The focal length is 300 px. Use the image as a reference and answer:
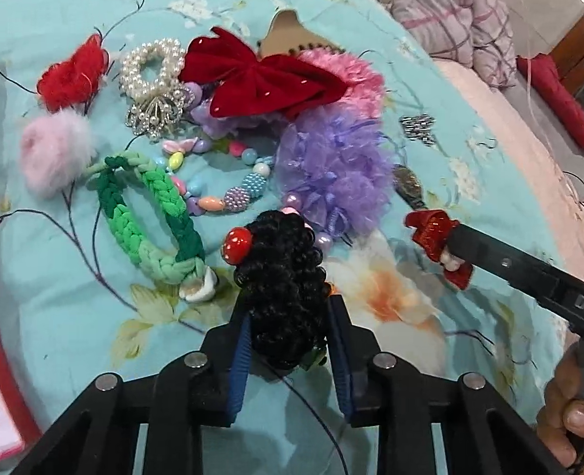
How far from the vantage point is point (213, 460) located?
98mm

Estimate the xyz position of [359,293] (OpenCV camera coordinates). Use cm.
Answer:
(3.8, 3.1, 16.3)

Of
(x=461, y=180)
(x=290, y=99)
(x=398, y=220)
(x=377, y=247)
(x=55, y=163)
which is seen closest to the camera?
(x=55, y=163)

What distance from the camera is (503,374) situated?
6.38 inches

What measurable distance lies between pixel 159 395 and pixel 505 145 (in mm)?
727

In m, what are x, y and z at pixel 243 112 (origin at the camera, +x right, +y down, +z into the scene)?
(-0.025, -0.064, 0.146)

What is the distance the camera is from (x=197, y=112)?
0.519 feet

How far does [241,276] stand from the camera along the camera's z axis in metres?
0.11

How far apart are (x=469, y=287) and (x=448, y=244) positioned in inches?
2.47

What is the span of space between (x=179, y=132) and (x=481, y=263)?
0.623 feet

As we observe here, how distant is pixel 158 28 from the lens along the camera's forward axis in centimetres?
18.9

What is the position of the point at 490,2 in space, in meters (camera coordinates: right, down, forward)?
(0.672, -0.775, 0.610)

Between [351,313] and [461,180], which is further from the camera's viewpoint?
[461,180]

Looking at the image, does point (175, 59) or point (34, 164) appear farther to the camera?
point (175, 59)

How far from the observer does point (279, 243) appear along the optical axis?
116 mm

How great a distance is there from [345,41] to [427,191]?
200mm

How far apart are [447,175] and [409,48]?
0.899 ft

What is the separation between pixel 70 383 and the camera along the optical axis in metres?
0.10

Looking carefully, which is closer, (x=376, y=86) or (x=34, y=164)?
(x=34, y=164)

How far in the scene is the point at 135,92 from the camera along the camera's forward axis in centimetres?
15.8

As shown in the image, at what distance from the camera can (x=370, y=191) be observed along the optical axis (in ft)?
0.54

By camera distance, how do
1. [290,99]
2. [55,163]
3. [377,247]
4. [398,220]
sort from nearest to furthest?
1. [55,163]
2. [290,99]
3. [377,247]
4. [398,220]

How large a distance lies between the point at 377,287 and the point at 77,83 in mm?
220
